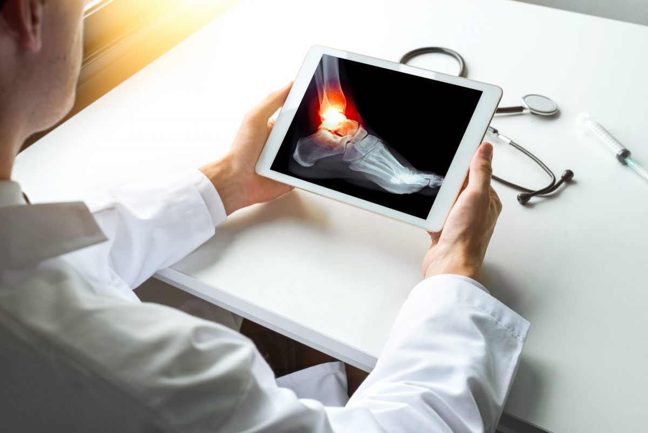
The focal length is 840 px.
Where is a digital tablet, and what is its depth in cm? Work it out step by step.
Location: (378, 135)
Endpoints: (273, 127), (479, 141)
Size in the image = √((479 - 273)² + (141 - 127)²) = 206 px
Real size ≈ 22.3 cm
Distance = focal length · real size / size in the image = 840 · 22.3 / 206 = 90.9 cm
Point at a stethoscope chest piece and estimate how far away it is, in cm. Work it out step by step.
Location: (539, 104)
Endpoints: (521, 100), (557, 110)
Size in the image = √((557 - 521)² + (110 - 100)²) = 37 px
Real size ≈ 4.6 cm
Distance = focal length · real size / size in the image = 840 · 4.6 / 37 = 104.4 cm
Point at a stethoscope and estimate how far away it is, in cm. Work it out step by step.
Location: (524, 107)
Endpoints: (440, 46), (561, 184)
Size in the image = √((561 - 440)² + (184 - 46)²) = 184 px
Real size ≈ 22.1 cm
Distance = focal length · real size / size in the image = 840 · 22.1 / 184 = 100.9 cm
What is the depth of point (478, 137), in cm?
87.9
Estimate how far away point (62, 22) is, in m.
0.700
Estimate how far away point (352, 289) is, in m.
0.851
